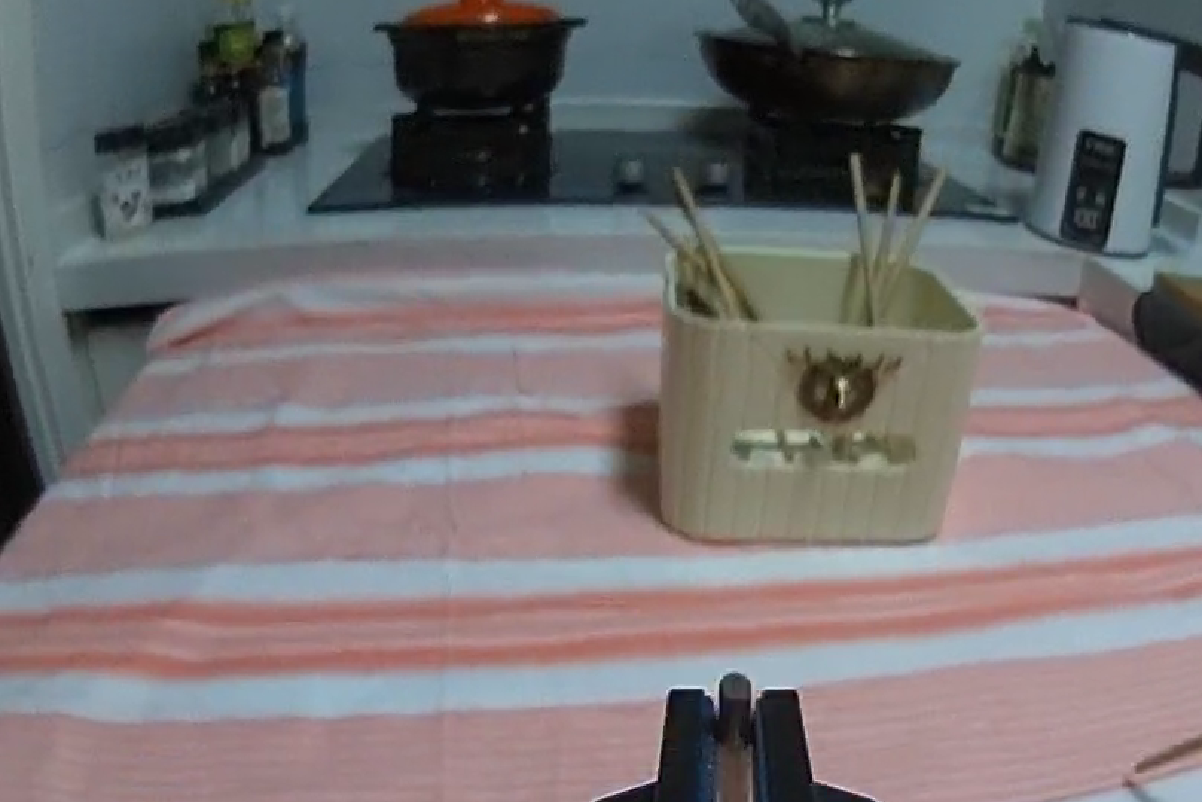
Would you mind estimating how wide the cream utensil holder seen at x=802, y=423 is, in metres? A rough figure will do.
0.16 m.
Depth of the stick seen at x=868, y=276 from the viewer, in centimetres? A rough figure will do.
55 cm.
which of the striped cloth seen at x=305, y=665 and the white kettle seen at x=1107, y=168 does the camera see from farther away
The white kettle.
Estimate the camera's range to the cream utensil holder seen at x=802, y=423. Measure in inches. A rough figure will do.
18 in.
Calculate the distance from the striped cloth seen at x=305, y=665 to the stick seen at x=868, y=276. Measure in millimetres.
384 mm.
